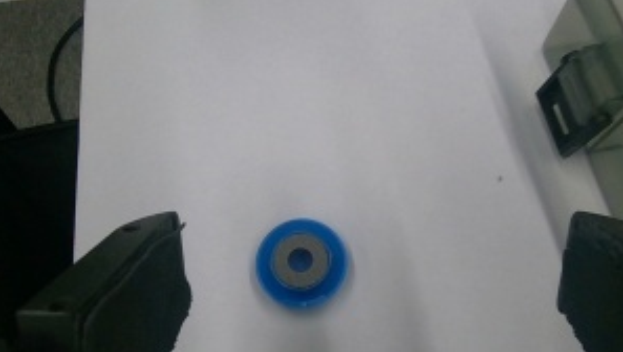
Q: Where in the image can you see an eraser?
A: I can't answer that: there isn't an eraser in the photo.
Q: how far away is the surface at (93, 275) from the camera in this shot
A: Approximately 6.8 centimetres.
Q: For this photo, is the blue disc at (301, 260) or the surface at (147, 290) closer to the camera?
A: The surface at (147, 290).
